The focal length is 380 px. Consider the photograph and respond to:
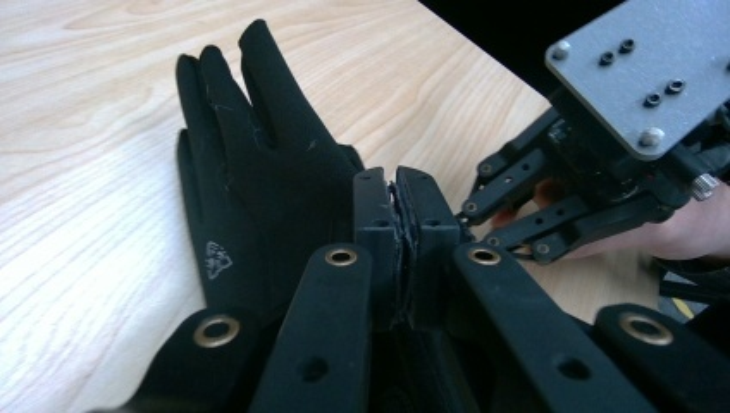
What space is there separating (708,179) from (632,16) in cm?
7.4

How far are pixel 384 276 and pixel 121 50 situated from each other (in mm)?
233

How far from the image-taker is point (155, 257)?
6.72 inches

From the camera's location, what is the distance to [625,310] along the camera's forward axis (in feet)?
0.204

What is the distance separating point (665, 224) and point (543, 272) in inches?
2.99

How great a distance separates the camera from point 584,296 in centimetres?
25.6

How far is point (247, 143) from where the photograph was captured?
19.5 centimetres

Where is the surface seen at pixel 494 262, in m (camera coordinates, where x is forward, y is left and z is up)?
(0.075, -0.026, -0.011)

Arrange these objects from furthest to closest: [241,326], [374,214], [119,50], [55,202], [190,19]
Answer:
1. [190,19]
2. [119,50]
3. [55,202]
4. [374,214]
5. [241,326]

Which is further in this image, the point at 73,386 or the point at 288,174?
the point at 288,174

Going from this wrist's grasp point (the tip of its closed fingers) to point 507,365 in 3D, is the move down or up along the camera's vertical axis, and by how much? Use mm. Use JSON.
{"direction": "down", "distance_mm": 21}

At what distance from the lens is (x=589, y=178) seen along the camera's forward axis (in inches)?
6.69

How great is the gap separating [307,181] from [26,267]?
121 mm

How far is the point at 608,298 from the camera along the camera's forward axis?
0.866ft

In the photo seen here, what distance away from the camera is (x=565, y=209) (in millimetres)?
174

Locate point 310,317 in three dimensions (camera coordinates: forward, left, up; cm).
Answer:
(6.1, 0.9, -1.8)

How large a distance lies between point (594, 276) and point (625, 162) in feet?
0.490

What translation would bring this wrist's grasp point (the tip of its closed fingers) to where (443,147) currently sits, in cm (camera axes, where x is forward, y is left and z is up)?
(17.6, -5.0, 4.8)

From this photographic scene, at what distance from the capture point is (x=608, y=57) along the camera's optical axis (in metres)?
0.135

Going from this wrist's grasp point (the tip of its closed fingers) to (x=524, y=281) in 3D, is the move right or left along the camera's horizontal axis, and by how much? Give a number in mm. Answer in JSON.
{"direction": "right", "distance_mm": 19}

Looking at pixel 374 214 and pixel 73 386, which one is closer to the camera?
pixel 374 214

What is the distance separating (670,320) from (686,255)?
0.716 feet

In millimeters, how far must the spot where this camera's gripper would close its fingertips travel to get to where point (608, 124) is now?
85

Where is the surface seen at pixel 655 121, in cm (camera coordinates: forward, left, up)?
(12.6, -9.8, 2.9)

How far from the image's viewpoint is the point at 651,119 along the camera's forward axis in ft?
0.414

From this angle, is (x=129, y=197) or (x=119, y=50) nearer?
(x=129, y=197)

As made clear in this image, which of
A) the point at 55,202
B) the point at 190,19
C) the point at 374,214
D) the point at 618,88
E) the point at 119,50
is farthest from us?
the point at 190,19
